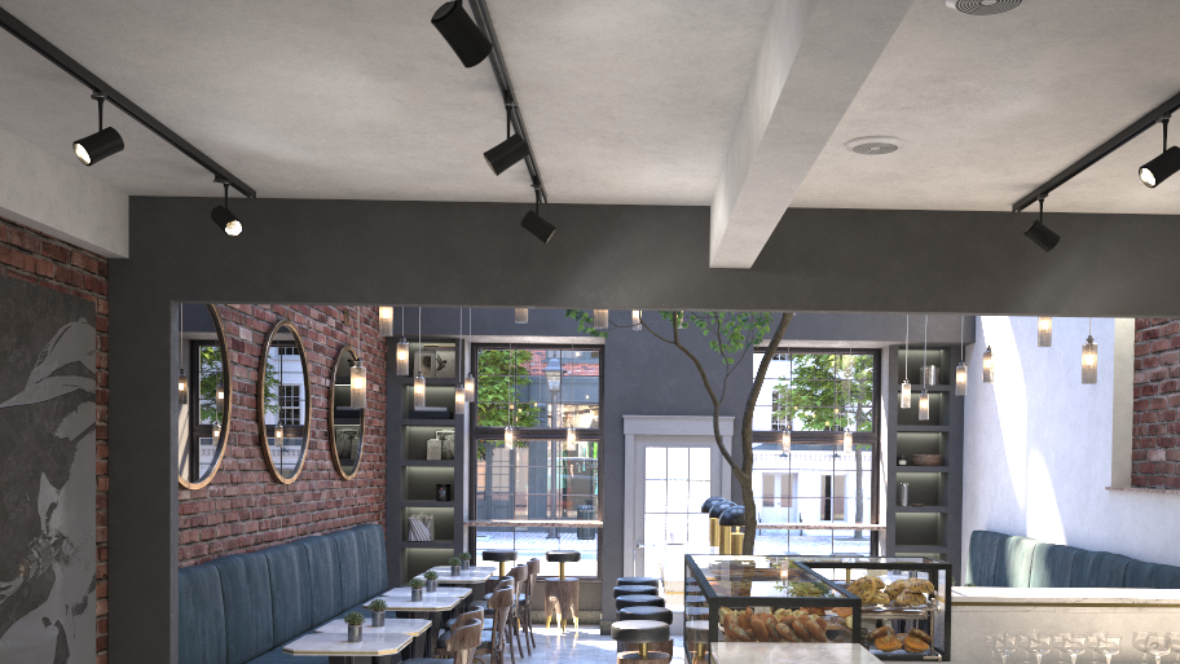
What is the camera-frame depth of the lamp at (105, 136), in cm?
385.0
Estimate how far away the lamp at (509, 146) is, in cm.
389.2
